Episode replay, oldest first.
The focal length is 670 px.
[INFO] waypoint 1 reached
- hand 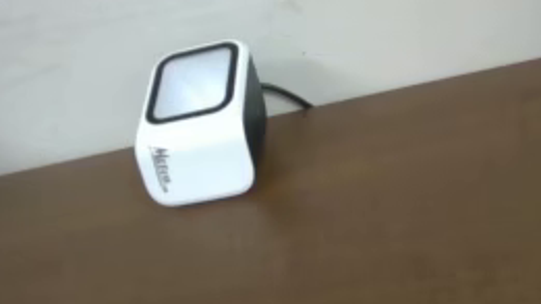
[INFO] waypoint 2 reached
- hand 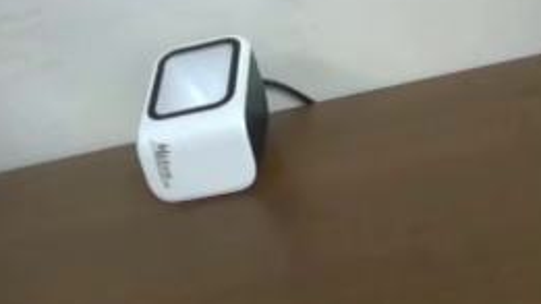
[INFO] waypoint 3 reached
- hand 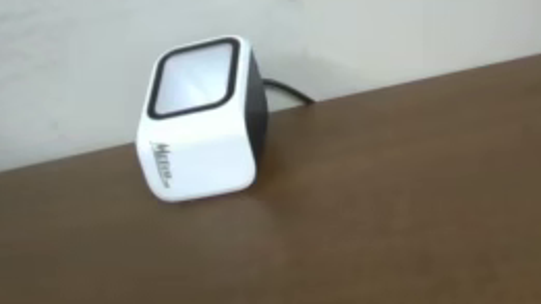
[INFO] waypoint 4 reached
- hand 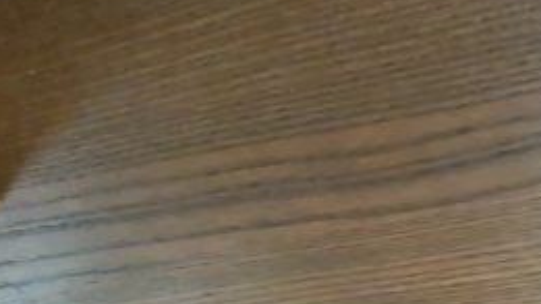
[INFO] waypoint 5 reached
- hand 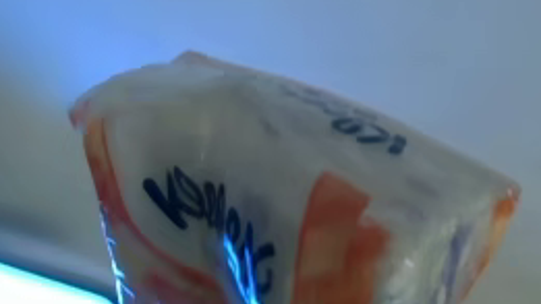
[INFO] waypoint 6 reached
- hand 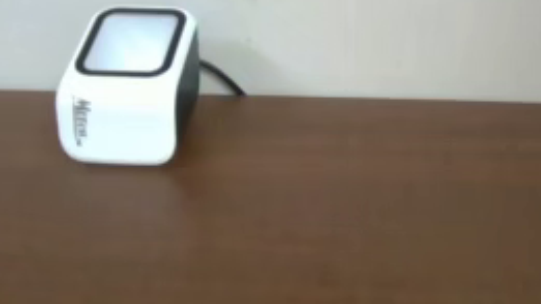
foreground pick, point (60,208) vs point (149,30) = point (60,208)
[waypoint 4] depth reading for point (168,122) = 0.204 m
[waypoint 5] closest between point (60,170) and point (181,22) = point (181,22)
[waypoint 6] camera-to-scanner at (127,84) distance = 0.502 m
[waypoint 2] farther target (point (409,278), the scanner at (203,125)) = the scanner at (203,125)
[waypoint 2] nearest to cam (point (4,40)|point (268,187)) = point (268,187)
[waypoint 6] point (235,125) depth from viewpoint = 0.584 m
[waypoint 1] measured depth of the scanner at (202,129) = 0.510 m
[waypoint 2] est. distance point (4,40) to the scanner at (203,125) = 0.261 m
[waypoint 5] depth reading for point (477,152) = 0.261 m
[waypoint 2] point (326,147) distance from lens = 0.547 m
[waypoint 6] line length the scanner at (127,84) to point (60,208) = 0.102 m
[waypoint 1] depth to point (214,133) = 0.506 m
